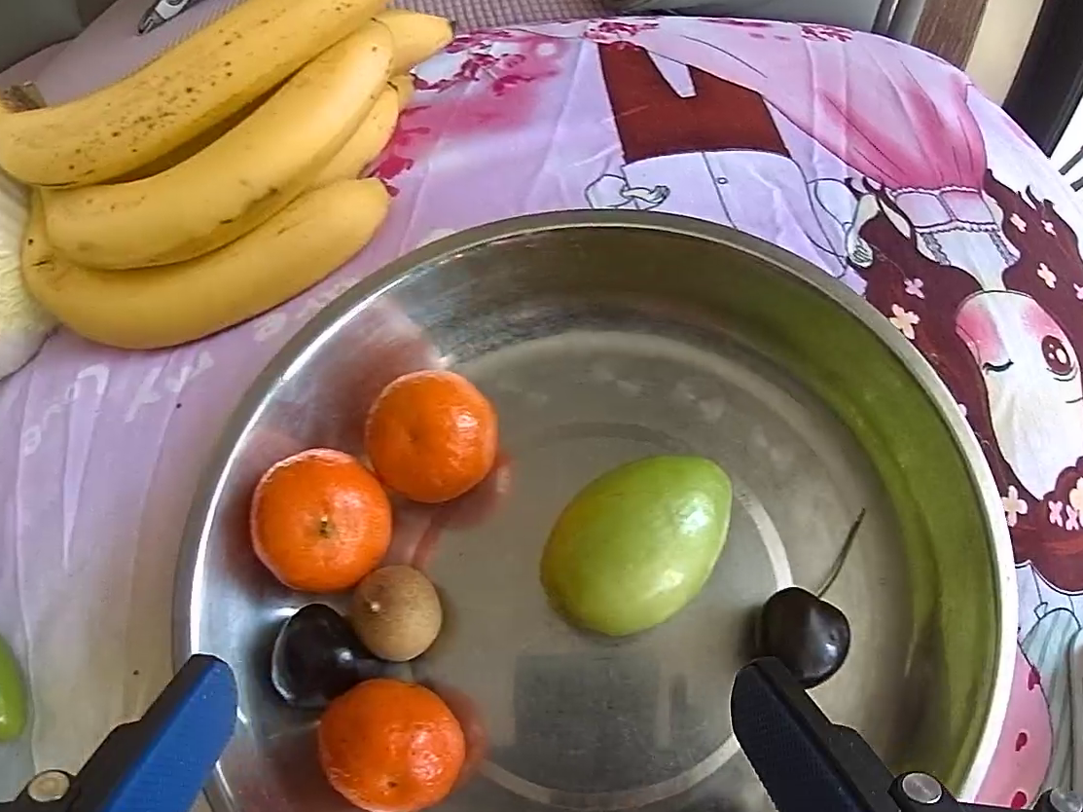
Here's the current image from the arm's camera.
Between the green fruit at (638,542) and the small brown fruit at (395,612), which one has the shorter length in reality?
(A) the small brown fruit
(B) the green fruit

(A)

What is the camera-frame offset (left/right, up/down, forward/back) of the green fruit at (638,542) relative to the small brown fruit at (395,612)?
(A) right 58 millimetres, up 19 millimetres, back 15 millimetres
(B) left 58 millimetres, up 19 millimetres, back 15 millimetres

(A)

